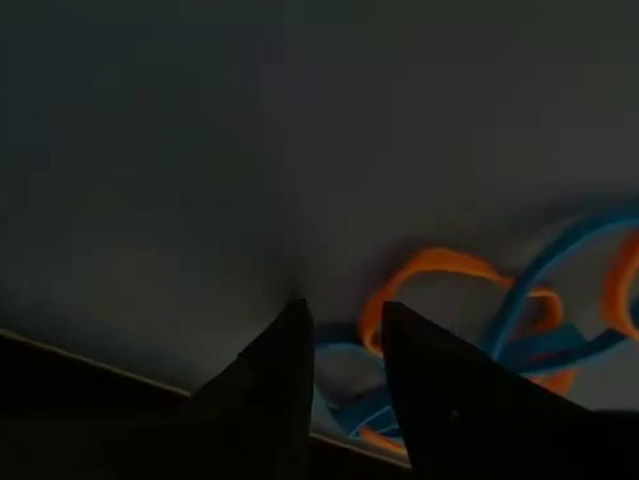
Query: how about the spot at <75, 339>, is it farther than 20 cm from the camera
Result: No
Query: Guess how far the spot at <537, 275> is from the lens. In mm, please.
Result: 121
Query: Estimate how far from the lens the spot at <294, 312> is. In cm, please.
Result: 9
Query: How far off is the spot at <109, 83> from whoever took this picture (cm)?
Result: 8
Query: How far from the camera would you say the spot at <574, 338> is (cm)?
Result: 14
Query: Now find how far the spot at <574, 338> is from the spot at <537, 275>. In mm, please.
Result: 35
